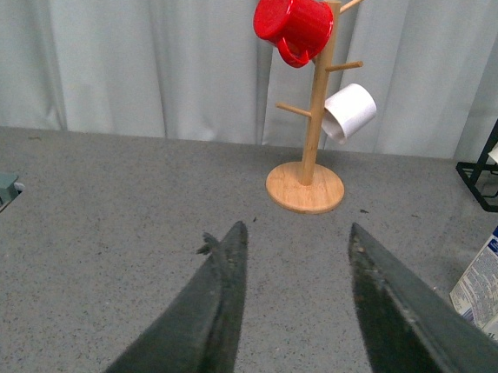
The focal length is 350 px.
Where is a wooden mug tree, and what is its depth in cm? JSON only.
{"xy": [302, 186], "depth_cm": 57.7}
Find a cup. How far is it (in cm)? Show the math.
Pixel: (351, 108)
Edges: (332, 95), (360, 128)
Apparent size = √((360 - 332)² + (128 - 95)²) = 43 px
Actual size ≈ 6.3 cm
Depth = focal length × actual size / apparent size = 350 × 6.3 / 43 = 51.3 cm
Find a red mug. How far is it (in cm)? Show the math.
Pixel: (293, 21)
Edges: (257, 7), (325, 43)
Apparent size = √((325 - 257)² + (43 - 7)²) = 77 px
Actual size ≈ 9.1 cm
Depth = focal length × actual size / apparent size = 350 × 9.1 / 77 = 41.4 cm
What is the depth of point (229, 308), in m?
0.076
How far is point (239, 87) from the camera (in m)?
0.642
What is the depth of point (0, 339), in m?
0.350
